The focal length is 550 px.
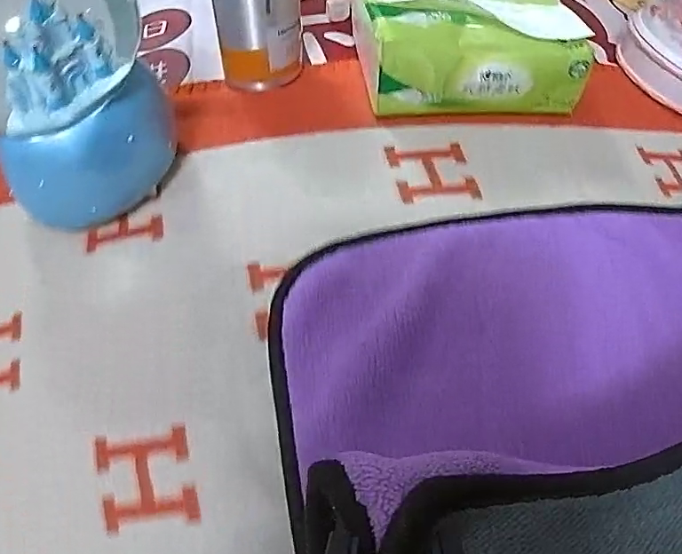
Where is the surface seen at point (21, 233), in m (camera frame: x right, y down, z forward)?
(-0.192, -0.037, 0.293)

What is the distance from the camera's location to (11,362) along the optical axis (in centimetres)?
25.0

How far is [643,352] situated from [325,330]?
16.0cm

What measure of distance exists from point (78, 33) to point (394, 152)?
7.36 inches

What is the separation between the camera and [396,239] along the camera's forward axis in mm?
276

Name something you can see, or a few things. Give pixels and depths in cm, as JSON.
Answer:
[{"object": "green tissue pack", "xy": [468, 42], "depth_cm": 28.6}, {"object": "blue snow globe", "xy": [68, 86], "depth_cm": 23.7}, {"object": "metal can", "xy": [255, 2], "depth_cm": 29.5}, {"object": "towel", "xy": [512, 344], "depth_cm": 24.6}]

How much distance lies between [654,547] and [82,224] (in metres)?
0.298

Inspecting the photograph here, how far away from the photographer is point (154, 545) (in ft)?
0.669

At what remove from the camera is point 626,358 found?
24.3 centimetres

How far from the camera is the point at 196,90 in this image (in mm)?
349

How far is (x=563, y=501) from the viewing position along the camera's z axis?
0.398ft

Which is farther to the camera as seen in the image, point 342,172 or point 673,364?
point 342,172

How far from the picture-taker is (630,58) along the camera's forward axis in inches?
14.41

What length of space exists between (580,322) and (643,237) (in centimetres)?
7.9

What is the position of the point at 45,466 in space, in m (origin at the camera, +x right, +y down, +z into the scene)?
(-0.143, 0.081, 0.221)

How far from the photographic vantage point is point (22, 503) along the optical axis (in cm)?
21.2

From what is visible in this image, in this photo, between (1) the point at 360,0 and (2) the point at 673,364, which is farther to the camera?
(1) the point at 360,0

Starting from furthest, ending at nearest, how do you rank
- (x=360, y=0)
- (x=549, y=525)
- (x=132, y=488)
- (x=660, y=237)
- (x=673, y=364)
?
1. (x=360, y=0)
2. (x=660, y=237)
3. (x=673, y=364)
4. (x=132, y=488)
5. (x=549, y=525)
